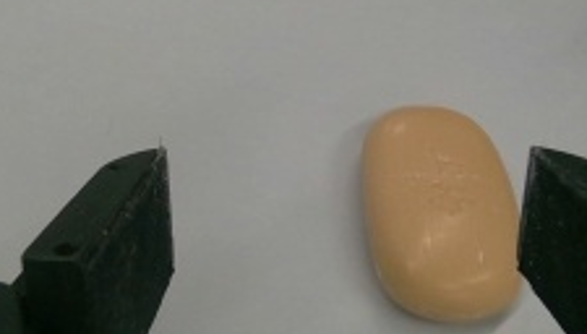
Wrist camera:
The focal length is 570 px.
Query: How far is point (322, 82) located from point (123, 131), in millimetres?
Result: about 95 millimetres
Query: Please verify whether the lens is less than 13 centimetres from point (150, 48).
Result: no
